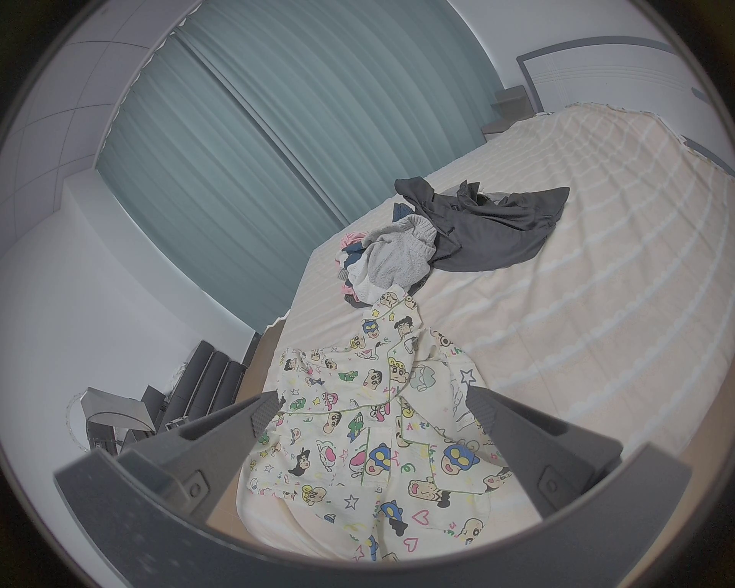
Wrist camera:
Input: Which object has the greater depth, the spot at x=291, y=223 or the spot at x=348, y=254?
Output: spot at x=291, y=223
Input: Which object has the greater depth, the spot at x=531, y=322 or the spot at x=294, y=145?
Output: spot at x=294, y=145
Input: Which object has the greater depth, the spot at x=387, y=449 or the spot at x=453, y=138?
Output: spot at x=453, y=138
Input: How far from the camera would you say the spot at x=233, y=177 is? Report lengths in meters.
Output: 1.202
